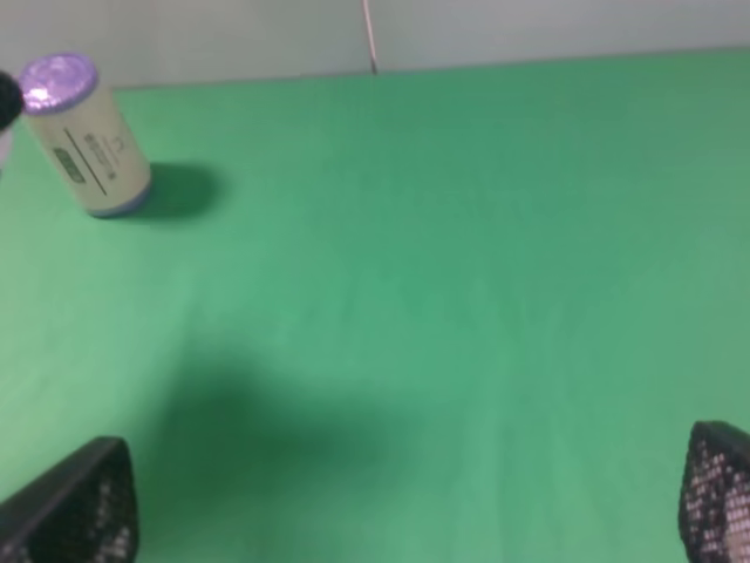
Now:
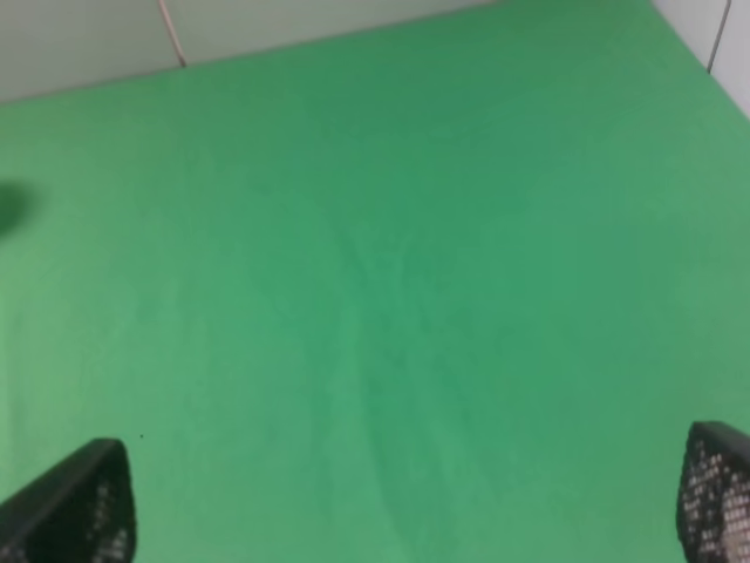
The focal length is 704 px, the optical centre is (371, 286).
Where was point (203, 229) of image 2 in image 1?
[371, 243]
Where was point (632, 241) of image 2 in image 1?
out of view
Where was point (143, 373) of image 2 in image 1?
[301, 377]
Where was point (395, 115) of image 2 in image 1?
[576, 154]
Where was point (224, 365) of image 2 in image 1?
[374, 385]
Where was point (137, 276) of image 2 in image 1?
[306, 279]
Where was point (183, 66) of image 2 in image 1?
[373, 71]
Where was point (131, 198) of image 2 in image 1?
[310, 200]
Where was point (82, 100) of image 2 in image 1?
[277, 90]
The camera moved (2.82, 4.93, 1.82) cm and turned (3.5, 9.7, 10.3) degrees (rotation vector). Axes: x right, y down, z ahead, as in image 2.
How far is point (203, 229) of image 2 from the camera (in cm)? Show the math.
Match in image 1: (371, 243)
Lens distortion: small
Corrected for the turn = (371, 243) rotated by (-3.5, -9.7, -10.3) degrees = (247, 297)
Shift in y = 297 - 229 = 68 px
Pixels from centre = 297 - 286 = 11 px
Depth = (focal length · move down - pixels from centre · move ahead) / shift = (704 · 4.93 - 11 · 1.82) / 68 = (3470.72 - 20.02) / 68 = 3450.7 / 68 = 50.7 cm
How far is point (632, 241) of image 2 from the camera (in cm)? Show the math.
Match in image 1: out of view, so can't triangulate
Depth ≈ 44.9 cm
